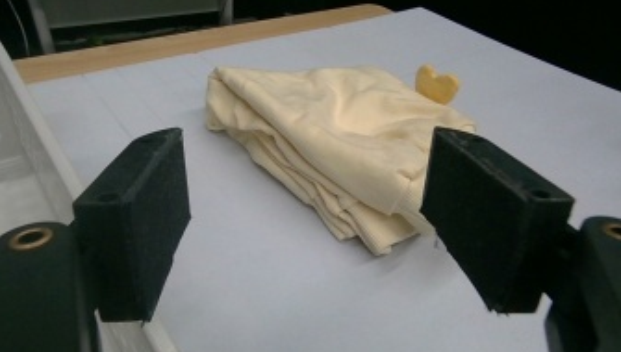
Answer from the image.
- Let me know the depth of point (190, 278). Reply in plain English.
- The distance between the lens and point (190, 278) is 0.217 m.
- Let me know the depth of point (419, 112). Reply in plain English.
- The distance between the lens and point (419, 112) is 0.318 m.
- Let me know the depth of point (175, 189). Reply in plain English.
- The distance between the lens and point (175, 189) is 0.098 m.
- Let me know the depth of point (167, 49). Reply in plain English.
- The distance between the lens and point (167, 49) is 0.462 m.
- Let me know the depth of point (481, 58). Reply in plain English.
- The distance between the lens and point (481, 58) is 0.534 m.
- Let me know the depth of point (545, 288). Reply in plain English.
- The distance between the lens and point (545, 288) is 0.083 m.
